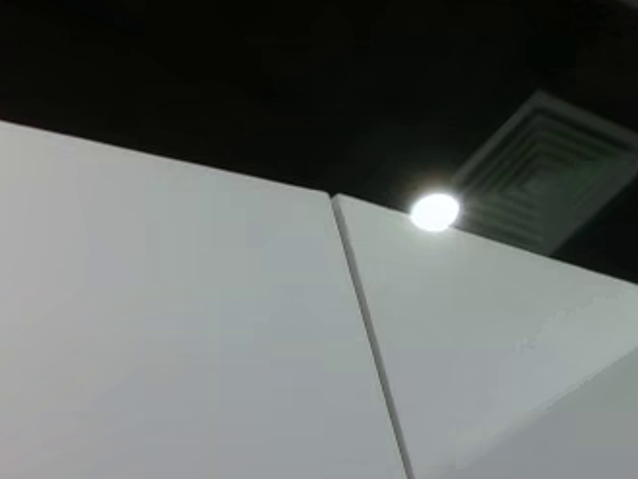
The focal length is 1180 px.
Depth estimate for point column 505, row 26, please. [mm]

Roughly 2346 mm.

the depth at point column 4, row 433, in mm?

Approximately 539 mm.

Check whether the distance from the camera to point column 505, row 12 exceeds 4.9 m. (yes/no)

No.

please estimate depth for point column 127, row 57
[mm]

About 2151 mm.

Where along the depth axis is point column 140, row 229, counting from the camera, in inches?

Looks like 26.3 in.

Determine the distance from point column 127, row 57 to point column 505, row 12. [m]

Best guess: 0.738 m.

